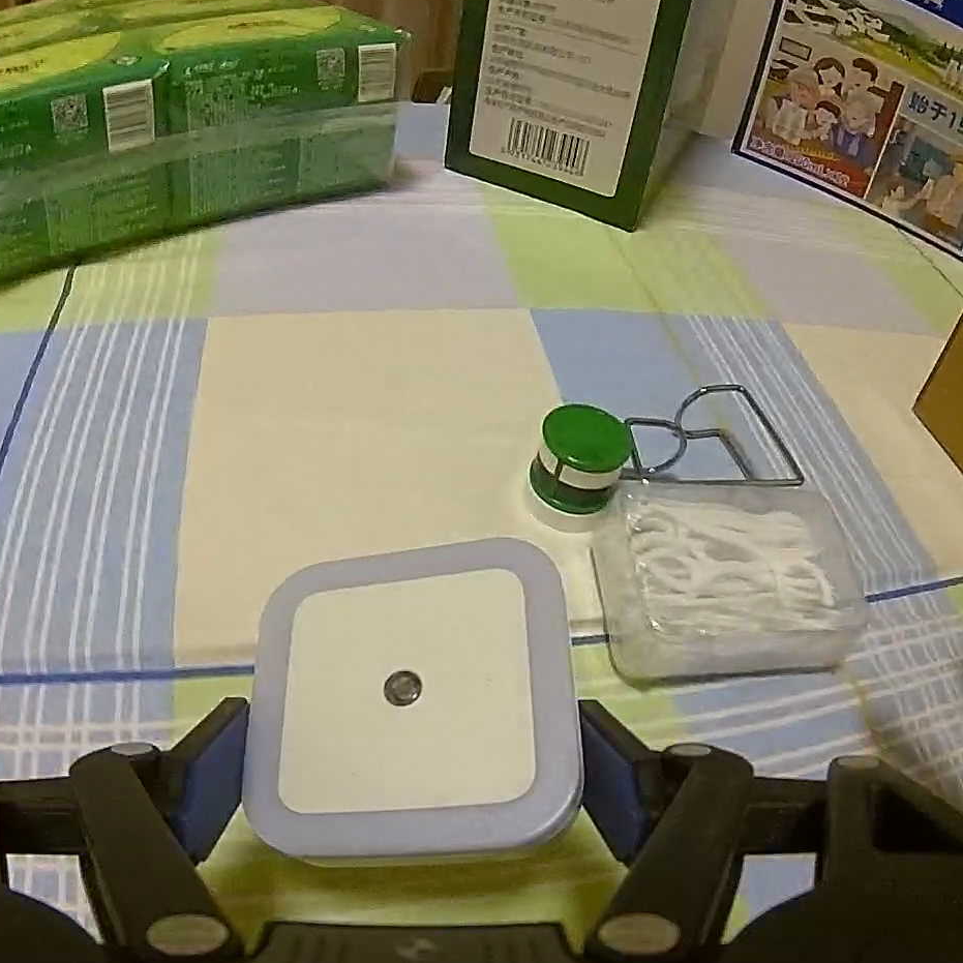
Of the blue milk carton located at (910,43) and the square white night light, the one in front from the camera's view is the square white night light.
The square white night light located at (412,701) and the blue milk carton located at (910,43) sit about 60.3 centimeters from each other.
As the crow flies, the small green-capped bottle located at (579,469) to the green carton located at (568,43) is 26.7 centimeters.
